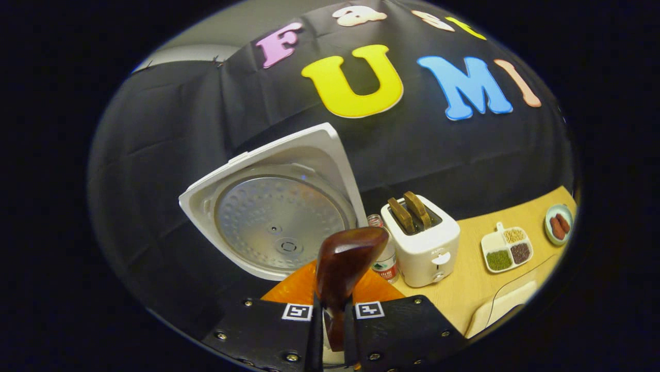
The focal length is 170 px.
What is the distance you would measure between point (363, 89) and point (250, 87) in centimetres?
49.7

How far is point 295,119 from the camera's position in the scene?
0.544 metres

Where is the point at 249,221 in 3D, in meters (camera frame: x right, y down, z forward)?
(-0.098, 0.044, 0.179)

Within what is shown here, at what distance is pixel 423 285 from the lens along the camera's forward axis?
252 mm

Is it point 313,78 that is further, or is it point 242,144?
point 242,144

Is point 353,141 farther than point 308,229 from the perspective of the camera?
Yes

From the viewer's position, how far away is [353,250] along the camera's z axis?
6.7cm

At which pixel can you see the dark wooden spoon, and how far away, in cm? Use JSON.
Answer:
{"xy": [345, 263], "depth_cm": 6.8}

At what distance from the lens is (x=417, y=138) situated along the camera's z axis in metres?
0.446

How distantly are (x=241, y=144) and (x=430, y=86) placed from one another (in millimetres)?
776

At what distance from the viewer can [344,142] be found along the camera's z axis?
1.716ft

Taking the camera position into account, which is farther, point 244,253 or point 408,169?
point 408,169

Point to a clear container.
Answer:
(508, 306)

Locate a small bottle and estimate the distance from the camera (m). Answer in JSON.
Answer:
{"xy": [384, 264], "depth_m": 0.272}

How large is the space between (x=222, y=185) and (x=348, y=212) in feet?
0.460

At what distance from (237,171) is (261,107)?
0.584 metres

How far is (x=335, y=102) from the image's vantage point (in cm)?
47.7

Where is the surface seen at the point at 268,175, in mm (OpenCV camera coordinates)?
(-61, -16, 154)

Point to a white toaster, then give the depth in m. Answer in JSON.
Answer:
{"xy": [423, 240], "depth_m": 0.226}

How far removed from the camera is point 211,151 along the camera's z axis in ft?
1.955

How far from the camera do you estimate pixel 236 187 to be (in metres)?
0.155
